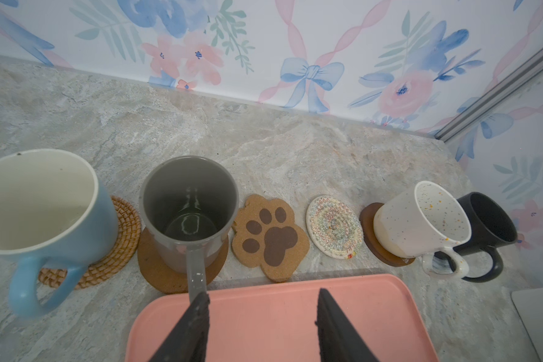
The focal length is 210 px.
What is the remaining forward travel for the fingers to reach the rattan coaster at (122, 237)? 14.0 centimetres
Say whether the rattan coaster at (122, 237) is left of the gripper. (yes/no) Yes
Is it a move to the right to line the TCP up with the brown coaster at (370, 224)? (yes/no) Yes
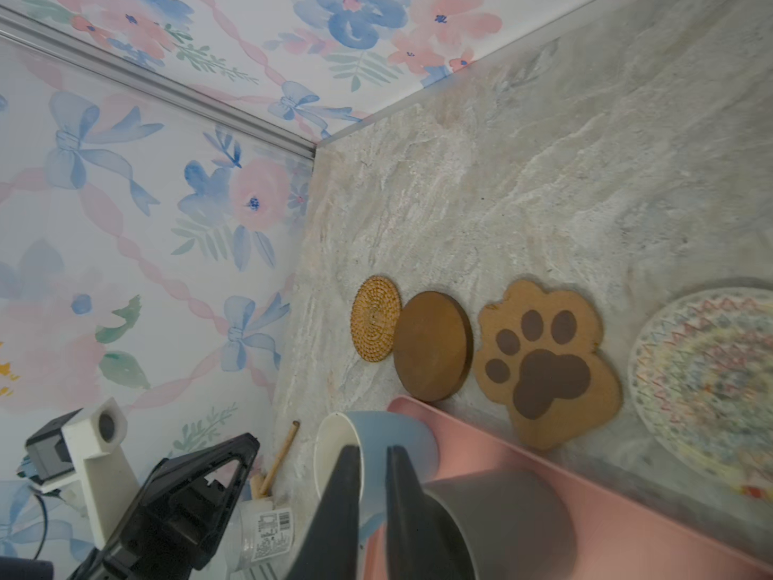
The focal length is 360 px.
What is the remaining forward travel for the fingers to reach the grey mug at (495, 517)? 6.7 centimetres
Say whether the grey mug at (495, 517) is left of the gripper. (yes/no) No
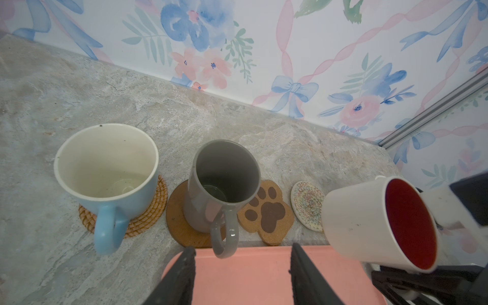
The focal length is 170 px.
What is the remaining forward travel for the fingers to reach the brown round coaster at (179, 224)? 12.3 centimetres
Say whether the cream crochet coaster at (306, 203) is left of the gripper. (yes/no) No
